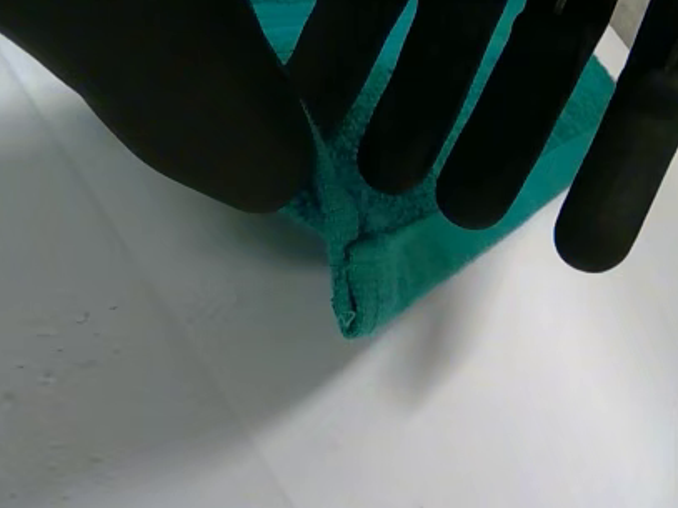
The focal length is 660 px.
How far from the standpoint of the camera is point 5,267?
114mm

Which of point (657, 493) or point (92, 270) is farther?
point (657, 493)

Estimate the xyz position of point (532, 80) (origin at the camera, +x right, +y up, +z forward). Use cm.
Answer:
(3.7, 3.3, 12.2)

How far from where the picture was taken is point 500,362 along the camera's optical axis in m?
0.187

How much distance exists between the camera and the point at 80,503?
102 millimetres

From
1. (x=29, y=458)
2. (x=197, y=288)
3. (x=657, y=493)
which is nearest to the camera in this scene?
(x=29, y=458)

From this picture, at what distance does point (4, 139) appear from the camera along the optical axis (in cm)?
12.8

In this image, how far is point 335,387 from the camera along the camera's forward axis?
145 millimetres

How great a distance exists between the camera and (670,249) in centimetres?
32.8

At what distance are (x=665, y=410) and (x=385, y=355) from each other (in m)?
0.134

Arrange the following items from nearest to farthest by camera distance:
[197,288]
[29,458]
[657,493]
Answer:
[29,458] < [197,288] < [657,493]

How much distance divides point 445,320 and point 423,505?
55 millimetres

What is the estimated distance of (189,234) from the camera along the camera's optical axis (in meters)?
0.142

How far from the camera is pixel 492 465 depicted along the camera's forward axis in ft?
0.531

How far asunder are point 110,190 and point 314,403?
0.060 m

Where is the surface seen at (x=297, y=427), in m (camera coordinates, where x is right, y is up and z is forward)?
(-0.008, -0.035, 0.133)

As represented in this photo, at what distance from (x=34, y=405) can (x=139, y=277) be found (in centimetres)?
3.2

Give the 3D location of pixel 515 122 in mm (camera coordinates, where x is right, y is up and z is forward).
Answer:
(34, 25, 123)

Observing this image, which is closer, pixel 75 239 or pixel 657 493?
pixel 75 239

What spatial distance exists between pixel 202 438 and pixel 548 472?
0.332 ft

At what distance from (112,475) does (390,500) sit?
0.191 ft

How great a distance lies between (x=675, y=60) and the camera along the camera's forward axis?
109mm
